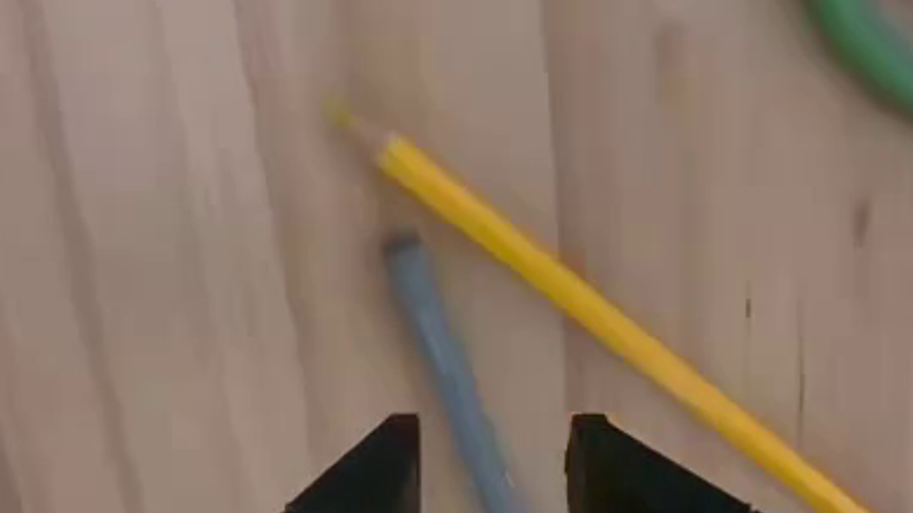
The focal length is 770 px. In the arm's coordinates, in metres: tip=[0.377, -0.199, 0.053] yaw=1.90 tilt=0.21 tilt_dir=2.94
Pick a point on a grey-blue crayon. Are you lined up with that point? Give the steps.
Grey-blue crayon: at (412, 274)
Spot straight below the gripper: (454, 357)
Error right in the picture ≈ -0.009 m
Error up in the picture ≈ 0.018 m
Picture right, in the arm's axes = (cos(yaw), sin(yaw)) = (cos(1.90), sin(1.90)) = (-0.323, 0.946)
Picture up, in the arm's axes = (-sin(yaw), cos(yaw)) = (-0.946, -0.323)
Move = error right × picture right + error up × picture up = -0.009 × (-0.323, 0.946) + 0.018 × (-0.946, -0.323) = (-0.014, -0.014) m
New position = tip + move = (0.377, -0.199) + (-0.014, -0.014) = (0.363, -0.213) m
Distance to move = √((-0.014)² + (-0.014)²) = 0.01980 m
Lined up (within 0.02 m)? 0.01980 < 0.02, so yes
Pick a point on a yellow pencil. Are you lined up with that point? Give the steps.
Yellow pencil: at (401, 158)
Spot straight below the gripper: (454, 357)
Error right in the picture ≈ -0.012 m
Error up in the picture ≈ 0.040 m
Picture right, in the arm's axes = (cos(yaw), sin(yaw)) = (cos(1.90), sin(1.90)) = (-0.323, 0.946)
Picture up, in the arm's axes = (-sin(yaw), cos(yaw)) = (-0.946, -0.323)
Move = error right × picture right + error up × picture up = -0.012 × (-0.323, 0.946) + 0.040 × (-0.946, -0.323) = (-0.034, -0.024) m
New position = tip + move = (0.377, -0.199) + (-0.034, -0.024) = (0.343, -0.223) m
Distance to move = √((-0.034)² + (-0.024)²) = 0.042 m
Lined up (within 0.02 m)? 0.042 ≥ 0.02, so no
